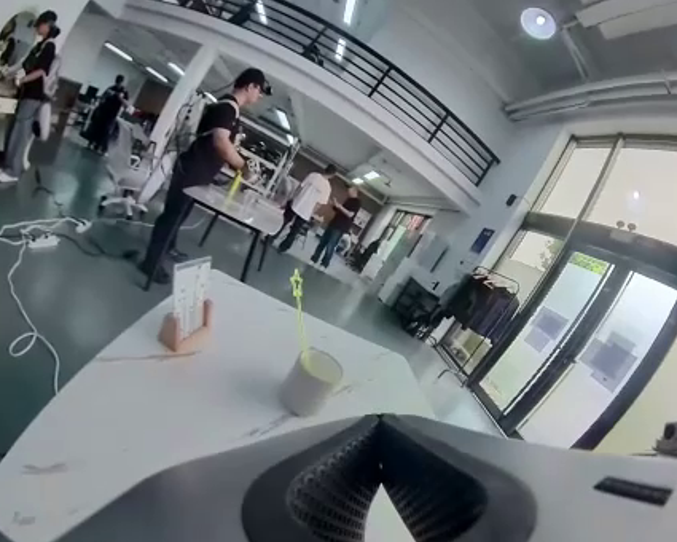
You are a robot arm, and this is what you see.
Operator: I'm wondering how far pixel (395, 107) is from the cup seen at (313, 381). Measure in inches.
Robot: 179.3 inches
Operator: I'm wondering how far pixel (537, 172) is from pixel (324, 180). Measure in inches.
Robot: 131.1 inches
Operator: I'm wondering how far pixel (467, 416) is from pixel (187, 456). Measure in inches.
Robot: 109.6 inches
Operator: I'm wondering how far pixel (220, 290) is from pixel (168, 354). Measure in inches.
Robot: 11.2 inches
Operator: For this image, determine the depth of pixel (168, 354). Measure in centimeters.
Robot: 35.3 centimeters
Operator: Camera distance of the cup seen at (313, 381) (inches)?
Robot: 14.0 inches
